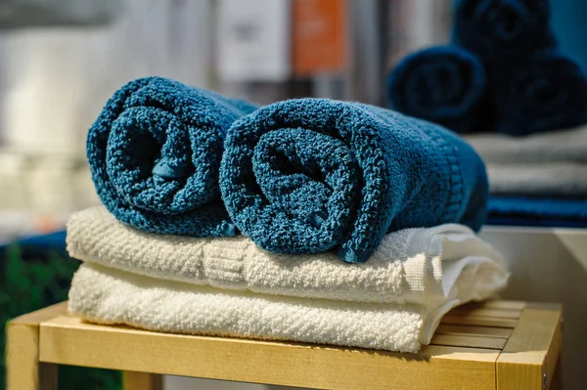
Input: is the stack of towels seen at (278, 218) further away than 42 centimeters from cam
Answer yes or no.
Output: Yes.
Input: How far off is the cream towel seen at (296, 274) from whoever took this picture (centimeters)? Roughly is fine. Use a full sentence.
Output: The cream towel seen at (296, 274) sits 91 centimeters from the camera.
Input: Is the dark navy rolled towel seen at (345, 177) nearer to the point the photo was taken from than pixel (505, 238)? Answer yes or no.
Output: Yes.
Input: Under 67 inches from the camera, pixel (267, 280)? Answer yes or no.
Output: Yes.
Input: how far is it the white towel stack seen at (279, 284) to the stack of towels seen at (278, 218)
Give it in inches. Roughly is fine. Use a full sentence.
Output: The white towel stack seen at (279, 284) and the stack of towels seen at (278, 218) are 2 inches apart.
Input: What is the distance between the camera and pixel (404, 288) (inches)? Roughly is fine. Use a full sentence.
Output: Pixel (404, 288) sits 35 inches from the camera.
